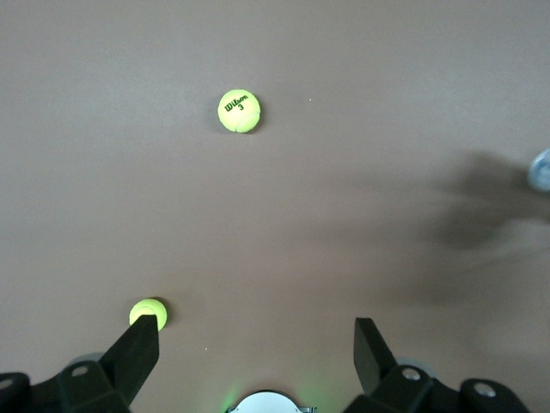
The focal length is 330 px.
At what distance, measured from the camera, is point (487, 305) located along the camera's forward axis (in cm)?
66.4

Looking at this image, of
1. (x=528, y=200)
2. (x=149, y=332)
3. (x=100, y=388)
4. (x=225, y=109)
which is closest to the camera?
(x=100, y=388)

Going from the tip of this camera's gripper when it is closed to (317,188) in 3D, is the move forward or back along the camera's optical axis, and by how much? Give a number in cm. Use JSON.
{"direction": "forward", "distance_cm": 44.9}

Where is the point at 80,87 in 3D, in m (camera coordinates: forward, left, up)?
(0.574, 0.343, 0.214)

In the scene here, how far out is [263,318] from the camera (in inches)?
26.43

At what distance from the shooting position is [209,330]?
0.678 m

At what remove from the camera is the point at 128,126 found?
1.934 ft

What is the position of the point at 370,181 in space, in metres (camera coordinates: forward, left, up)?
(0.610, -0.171, 0.052)

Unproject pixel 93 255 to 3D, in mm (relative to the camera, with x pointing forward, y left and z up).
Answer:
(643, 358, -87)

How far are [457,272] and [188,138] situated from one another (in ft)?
1.873

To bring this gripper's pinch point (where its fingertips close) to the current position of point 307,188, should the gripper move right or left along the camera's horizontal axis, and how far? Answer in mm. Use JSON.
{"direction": "right", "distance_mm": 65}

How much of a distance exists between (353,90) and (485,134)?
0.820 feet

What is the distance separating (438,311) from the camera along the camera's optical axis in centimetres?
66.6

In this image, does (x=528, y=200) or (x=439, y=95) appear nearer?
(x=439, y=95)

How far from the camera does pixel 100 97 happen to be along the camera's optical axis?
0.578m

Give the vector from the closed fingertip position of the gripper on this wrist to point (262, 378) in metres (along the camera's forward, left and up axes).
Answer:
(0.537, 0.022, -0.293)

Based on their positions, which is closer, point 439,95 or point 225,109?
point 225,109

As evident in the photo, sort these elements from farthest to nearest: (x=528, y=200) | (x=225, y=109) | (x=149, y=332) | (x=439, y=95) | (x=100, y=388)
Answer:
(x=528, y=200) > (x=439, y=95) > (x=225, y=109) > (x=149, y=332) > (x=100, y=388)

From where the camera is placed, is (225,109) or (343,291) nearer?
(225,109)

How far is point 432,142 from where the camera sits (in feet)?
1.948

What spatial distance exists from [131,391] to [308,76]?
547 millimetres

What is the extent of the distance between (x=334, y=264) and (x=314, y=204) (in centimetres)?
12.6

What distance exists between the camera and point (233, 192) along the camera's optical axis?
615 millimetres

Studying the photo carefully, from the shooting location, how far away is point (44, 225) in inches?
24.78

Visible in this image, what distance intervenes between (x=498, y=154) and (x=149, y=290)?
70.6 cm

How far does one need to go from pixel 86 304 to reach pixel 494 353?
844mm

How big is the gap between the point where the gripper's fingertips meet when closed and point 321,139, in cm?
47.7
